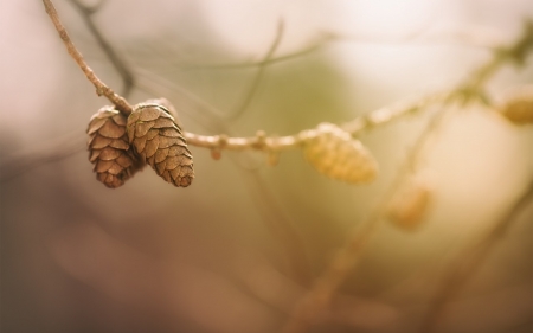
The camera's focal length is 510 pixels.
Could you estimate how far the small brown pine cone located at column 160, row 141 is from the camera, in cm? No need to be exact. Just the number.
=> 15
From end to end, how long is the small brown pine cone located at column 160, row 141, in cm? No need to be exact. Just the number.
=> 3
